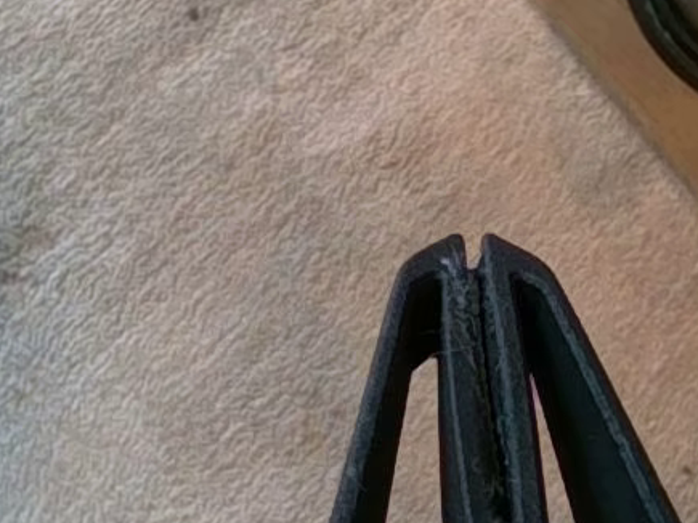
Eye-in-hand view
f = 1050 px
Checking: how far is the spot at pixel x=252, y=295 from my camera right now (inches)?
Depth: 27.1 in.

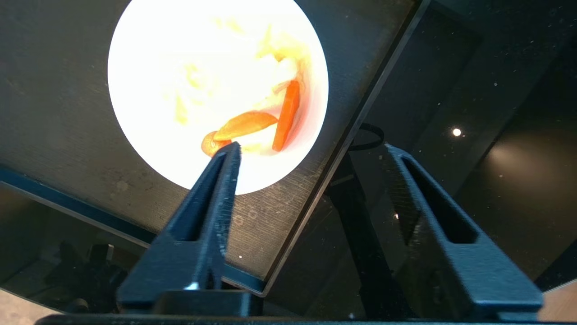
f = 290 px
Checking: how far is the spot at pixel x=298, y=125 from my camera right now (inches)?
Depth: 7.1 in.

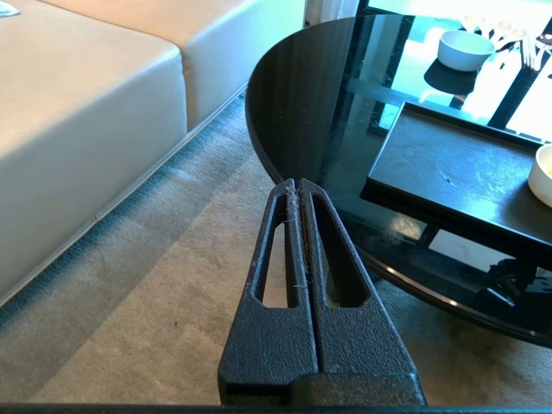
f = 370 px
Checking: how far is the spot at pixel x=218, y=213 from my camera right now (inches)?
Depth: 43.1 in.

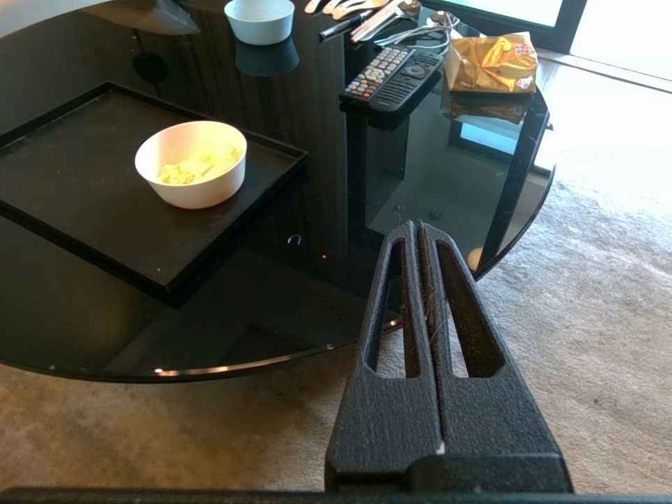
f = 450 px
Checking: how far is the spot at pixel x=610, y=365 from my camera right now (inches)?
Depth: 32.9 in.

